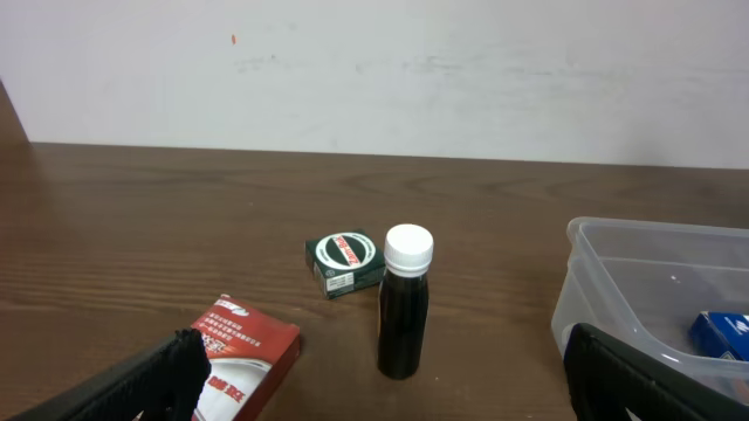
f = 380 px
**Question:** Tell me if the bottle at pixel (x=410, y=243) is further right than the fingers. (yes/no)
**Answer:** Yes.

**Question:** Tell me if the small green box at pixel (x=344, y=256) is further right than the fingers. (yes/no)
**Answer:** No.

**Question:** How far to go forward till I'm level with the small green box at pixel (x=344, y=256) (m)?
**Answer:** 0.226 meters.

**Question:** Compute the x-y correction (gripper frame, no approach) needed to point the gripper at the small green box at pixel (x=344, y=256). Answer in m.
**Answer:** 0.030 meters to the left, then 0.120 meters down.

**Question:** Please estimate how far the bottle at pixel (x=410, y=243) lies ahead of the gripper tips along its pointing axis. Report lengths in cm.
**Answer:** 12.7 centimeters.

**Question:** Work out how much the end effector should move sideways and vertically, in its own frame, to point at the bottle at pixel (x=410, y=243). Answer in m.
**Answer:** 0.020 meters to the right, then 0.046 meters down.

